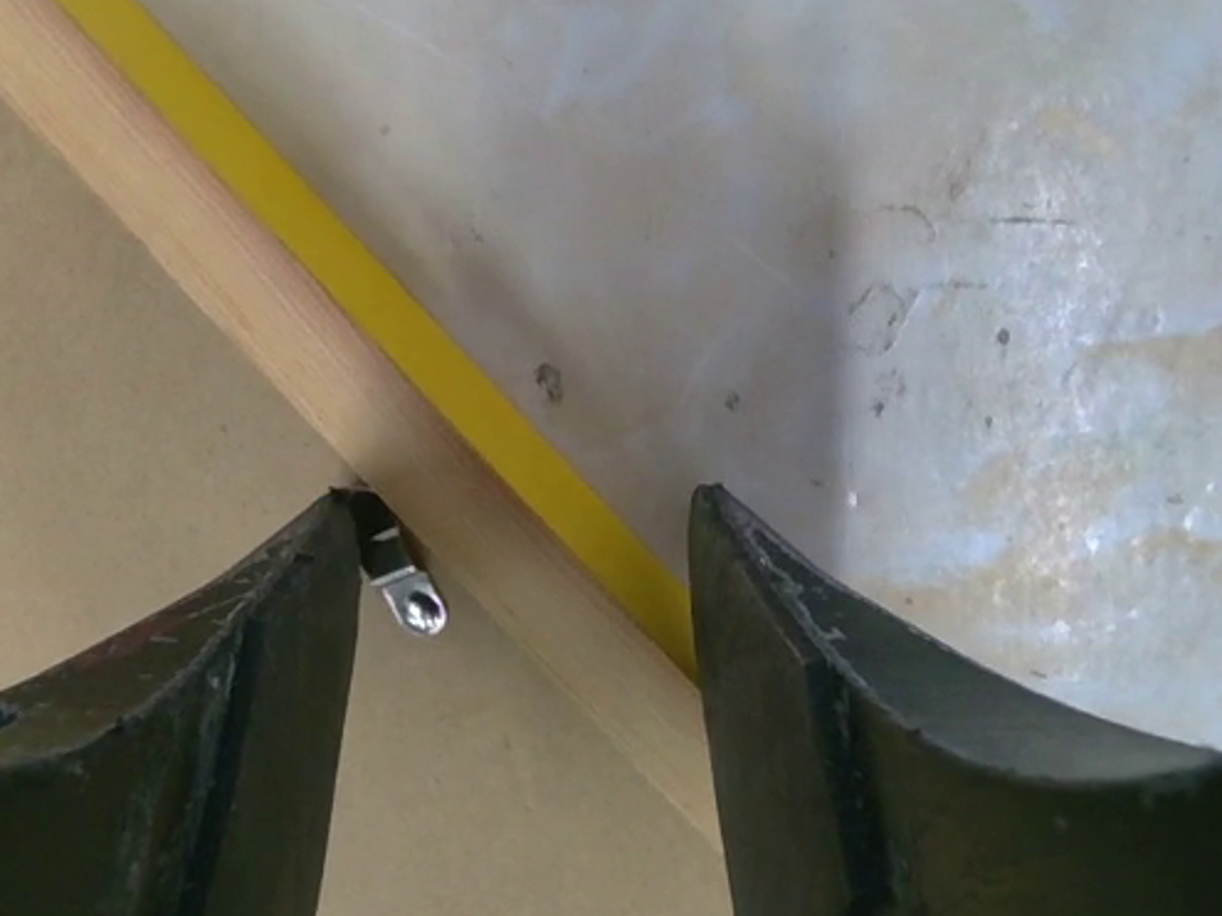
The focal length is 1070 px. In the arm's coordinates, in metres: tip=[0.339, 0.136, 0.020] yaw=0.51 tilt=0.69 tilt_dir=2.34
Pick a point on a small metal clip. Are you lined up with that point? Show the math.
Small metal clip: pixel (403, 581)
Where the gripper would land, going straight down: (525, 512)
Error right in the image ≈ -0.020 m
Error up in the image ≈ -0.014 m
Image right, in the arm's axes = (cos(yaw), sin(yaw)) = (cos(0.51), sin(0.51)) = (0.873, 0.488)
Image up, in the arm's axes = (-sin(yaw), cos(yaw)) = (-0.488, 0.873)
Move = error right × image right + error up × image up = -0.020 × (0.873, 0.488) + (-0.014) × (-0.488, 0.873) = (-0.011, -0.022) m
Target = tip + move = (0.339, 0.136) + (-0.011, -0.022) = (0.328, 0.114) m
Length of the move = √((-0.011)² + (-0.022)²) = 0.025 m
Lined up (within 0.02 m)? 0.025 ≥ 0.02, so no
